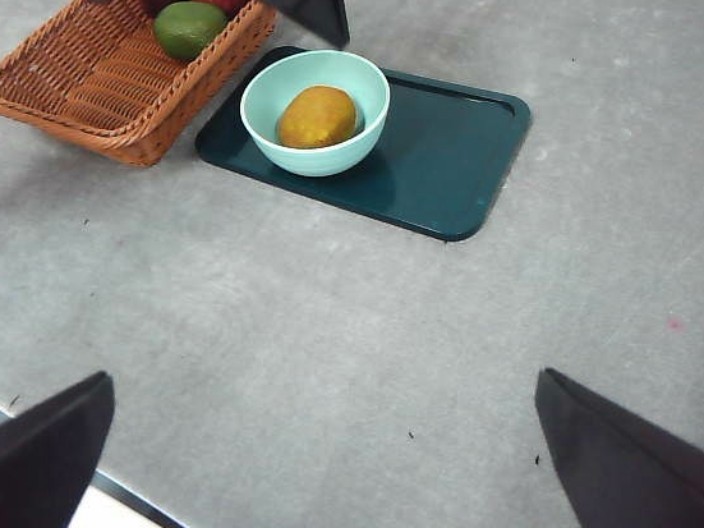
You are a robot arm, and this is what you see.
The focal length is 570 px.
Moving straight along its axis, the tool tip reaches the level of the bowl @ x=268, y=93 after 40.1 cm.
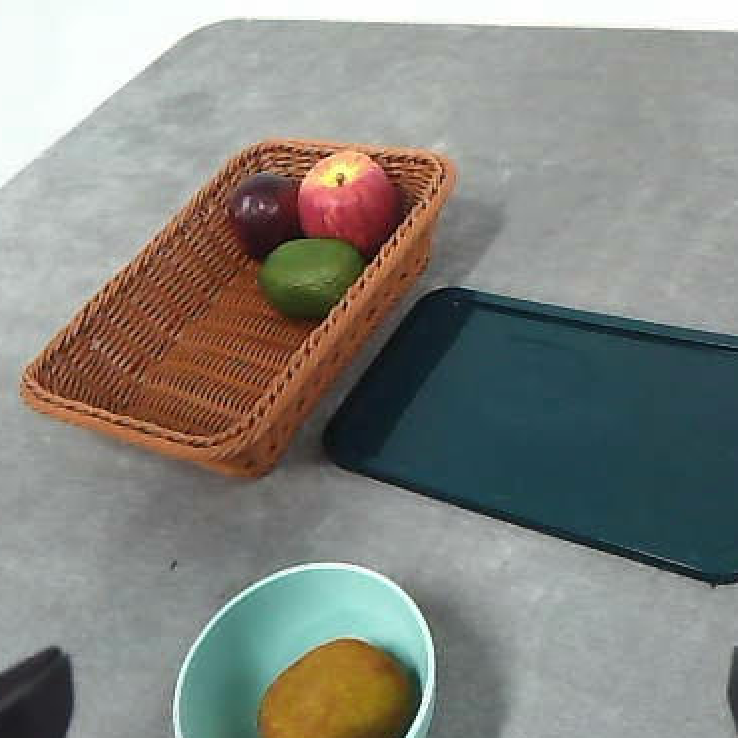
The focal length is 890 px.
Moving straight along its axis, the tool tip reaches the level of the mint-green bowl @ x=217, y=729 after 23.6 cm.
